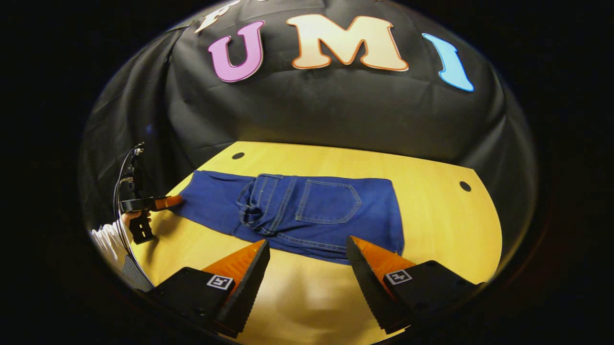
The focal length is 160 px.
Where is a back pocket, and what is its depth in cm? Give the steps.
Location: (329, 205)
Edge pixels: (300, 200), (359, 207)
Apparent size = sqrt((359 - 300)^2 + (207 - 200)^2) = 59 px
Physical size ≈ 13.2 cm
Depth = focal length * physical size / apparent size = 160 * 13.2 / 59 = 35.8 cm
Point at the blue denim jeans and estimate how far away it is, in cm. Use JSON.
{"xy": [220, 195], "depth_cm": 42.1}
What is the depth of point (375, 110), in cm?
42.0
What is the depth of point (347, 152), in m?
0.55
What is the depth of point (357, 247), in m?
0.12
